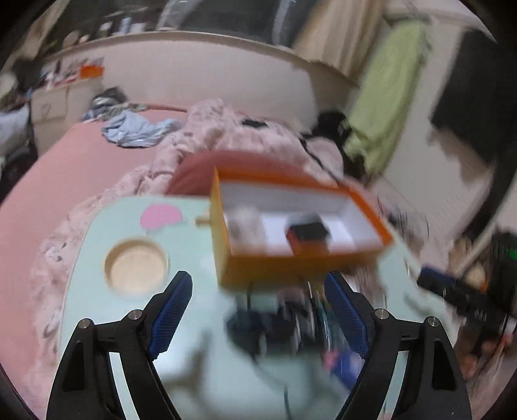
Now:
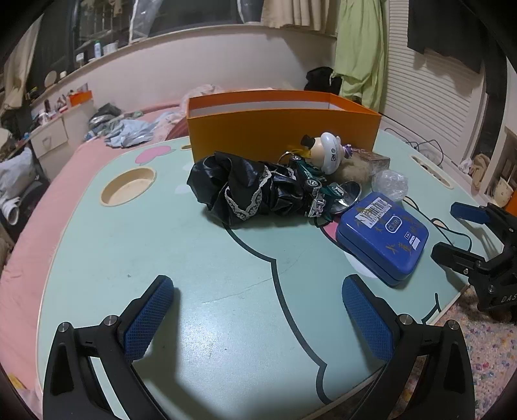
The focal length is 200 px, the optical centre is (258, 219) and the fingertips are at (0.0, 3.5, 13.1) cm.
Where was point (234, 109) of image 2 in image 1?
[259, 195]
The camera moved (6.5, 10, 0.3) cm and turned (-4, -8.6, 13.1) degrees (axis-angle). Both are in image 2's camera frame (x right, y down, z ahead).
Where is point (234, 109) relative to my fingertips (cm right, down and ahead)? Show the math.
Match in image 1: (259, 195)
Lens distortion: too large to triangulate
Depth by eye ≈ 25.5 cm
Right of the camera ≈ -3.6 cm
Down from the camera ≈ -16.0 cm
Offset = (right, down, depth) - fingertips = (-3.6, -16.0, 25.5) - (0.0, 3.5, 13.1) = (-3.6, -19.5, 12.4) cm
Between the fingers? no
